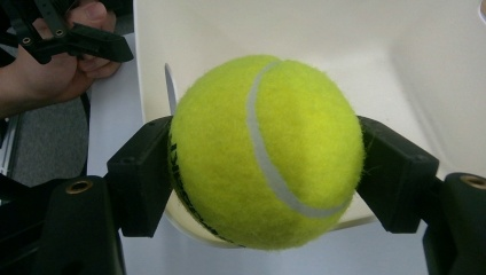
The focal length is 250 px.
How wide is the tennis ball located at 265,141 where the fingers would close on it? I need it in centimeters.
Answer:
6.3 cm.
